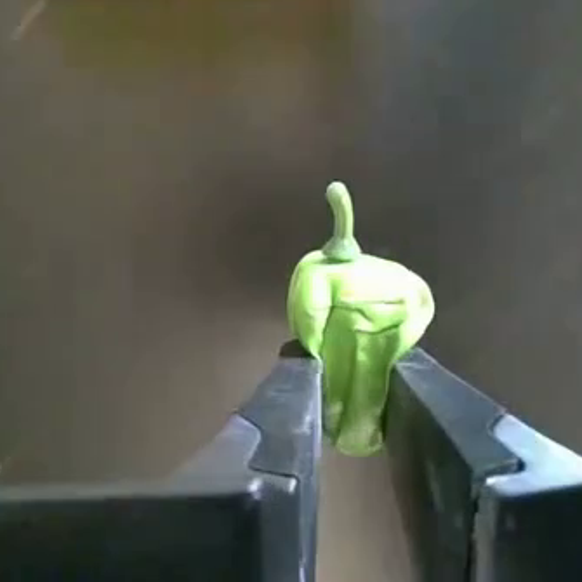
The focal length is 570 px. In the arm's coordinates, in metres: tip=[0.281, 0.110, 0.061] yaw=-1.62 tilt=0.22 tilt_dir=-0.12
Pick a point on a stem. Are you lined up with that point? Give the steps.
Stem: pixel (343, 249)
Spot straight below the gripper: (364, 366)
Error right in the picture ≈ -0.004 m
Error up in the picture ≈ 0.022 m
Picture right, in the arm's axes = (cos(yaw), sin(yaw)) = (cos(-1.62), sin(-1.62)) = (-0.049, -0.999)
Picture up, in the arm's axes = (-sin(yaw), cos(yaw)) = (0.999, -0.049)
Move = error right · picture right + error up · picture up = -0.004 · (-0.049, -0.999) + 0.022 · (0.999, -0.049) = (0.022, 0.003) m
Target = tip + move = (0.281, 0.110) + (0.022, 0.003) = (0.303, 0.113) m
Distance to move = √(0.022² + 0.003²) = 0.022 m
Lined up (within 0.02 m)? 0.022 ≥ 0.02, so no
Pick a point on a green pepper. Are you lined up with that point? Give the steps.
Green pepper: pixel (358, 297)
Spot straight below the gripper: (364, 366)
Error right in the picture ≈ -0.002 m
Error up in the picture ≈ 0.014 m
Picture right, in the arm's axes = (cos(yaw), sin(yaw)) = (cos(-1.62), sin(-1.62)) = (-0.049, -0.999)
Picture up, in the arm's axes = (-sin(yaw), cos(yaw)) = (0.999, -0.049)
Move = error right · picture right + error up · picture up = -0.002 · (-0.049, -0.999) + 0.014 · (0.999, -0.049) = (0.014, 0.001) m
Target = tip + move = (0.281, 0.110) + (0.014, 0.001) = (0.295, 0.111) m
Distance to move = √(0.014² + 0.001²) = 0.014 m
Lined up (within 0.02 m)? 0.014 < 0.02, so yes
